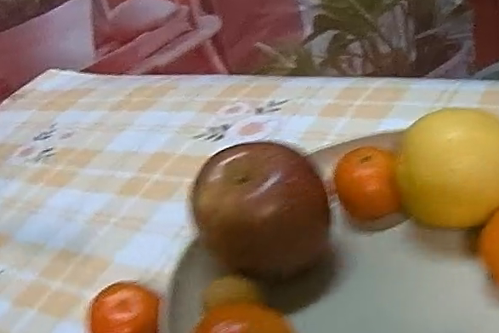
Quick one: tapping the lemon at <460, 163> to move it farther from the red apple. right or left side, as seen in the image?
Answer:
left
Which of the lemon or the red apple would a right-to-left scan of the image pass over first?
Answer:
the lemon
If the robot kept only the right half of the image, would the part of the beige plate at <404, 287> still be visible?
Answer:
yes
